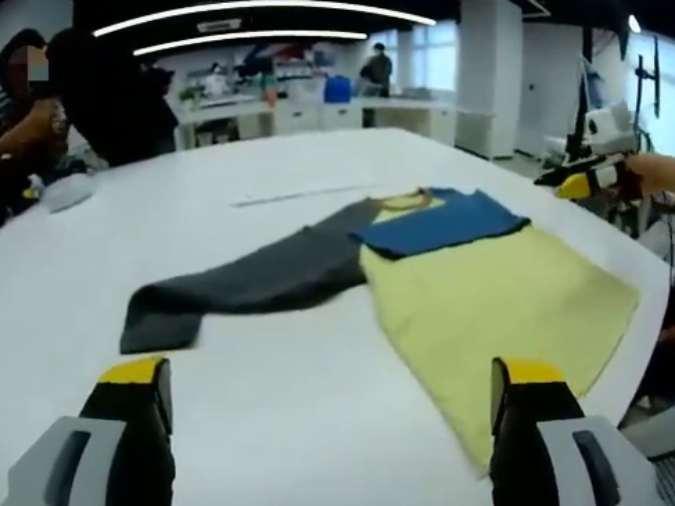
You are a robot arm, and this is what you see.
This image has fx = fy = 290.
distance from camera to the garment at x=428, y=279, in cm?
33.9

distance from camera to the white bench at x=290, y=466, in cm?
16.6

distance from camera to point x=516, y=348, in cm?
24.0

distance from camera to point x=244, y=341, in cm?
25.8

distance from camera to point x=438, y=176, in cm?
64.4

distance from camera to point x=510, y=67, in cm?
306.0

